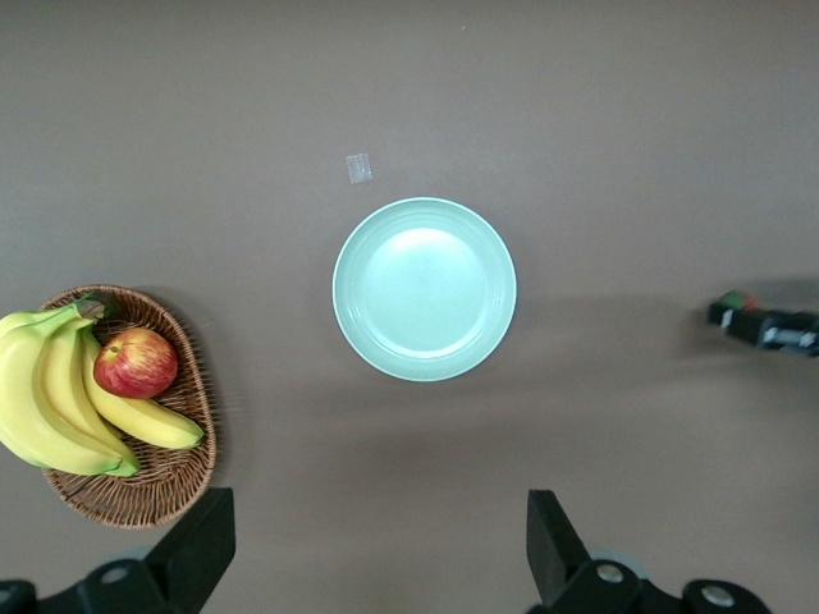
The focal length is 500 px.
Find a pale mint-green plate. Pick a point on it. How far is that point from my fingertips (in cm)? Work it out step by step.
Where the fingertips would meet: pixel (382, 500), depth ≈ 16.4 cm
Pale mint-green plate: pixel (425, 287), depth ≈ 55.3 cm
Forward = object depth − fingertip depth = 55.3 − 16.4 = 38.9 cm
Right of the fingertips ≈ 2.4 cm
Down from the fingertips ≈ -9.0 cm
Straight-line distance = √(forward² + right² + down²) = √(38.9² + 2.4² + (-9.0)²) = 40.0 cm
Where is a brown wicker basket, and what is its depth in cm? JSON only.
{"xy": [172, 479], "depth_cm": 57.6}
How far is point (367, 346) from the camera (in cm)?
54.8
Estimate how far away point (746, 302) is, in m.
0.523
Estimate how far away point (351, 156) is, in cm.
54.6
